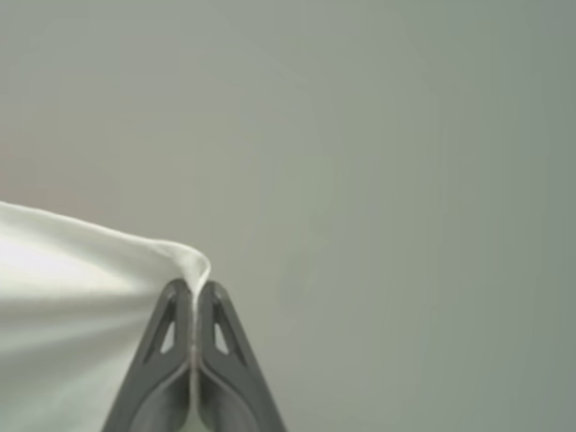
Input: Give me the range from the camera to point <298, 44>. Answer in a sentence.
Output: From where the picture was taken, point <298, 44> is about 29.6 centimetres away.
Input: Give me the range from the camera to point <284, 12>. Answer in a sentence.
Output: From where the picture was taken, point <284, 12> is about 29.4 centimetres away.
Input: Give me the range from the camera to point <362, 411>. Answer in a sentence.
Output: From where the picture was taken, point <362, 411> is about 35.2 centimetres away.
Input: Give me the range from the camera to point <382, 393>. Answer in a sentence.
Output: From where the picture was taken, point <382, 393> is about 35.4 centimetres away.
